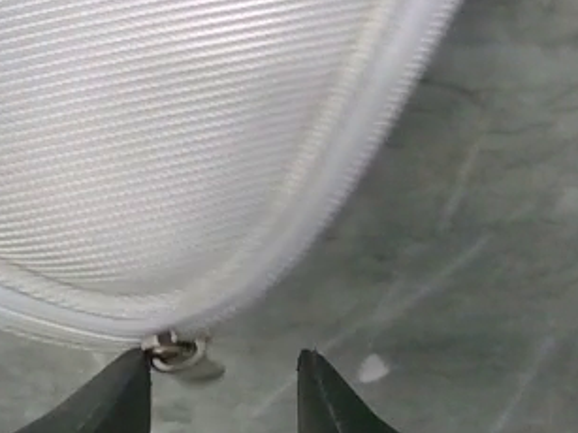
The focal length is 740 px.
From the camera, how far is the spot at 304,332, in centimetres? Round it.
23 cm
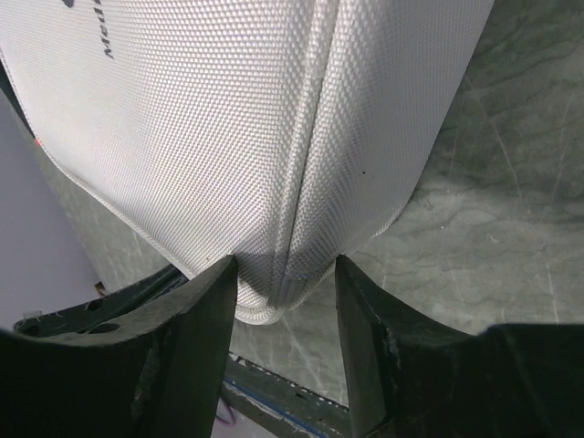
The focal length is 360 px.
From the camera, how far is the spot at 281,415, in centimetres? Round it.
41 cm
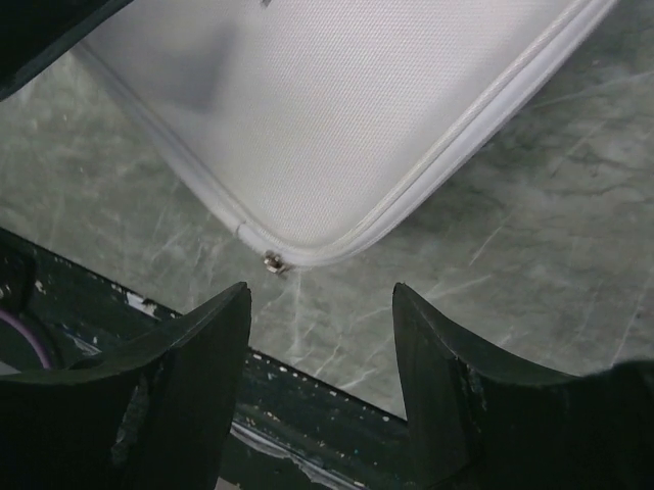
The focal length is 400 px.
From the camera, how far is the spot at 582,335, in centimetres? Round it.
24 cm
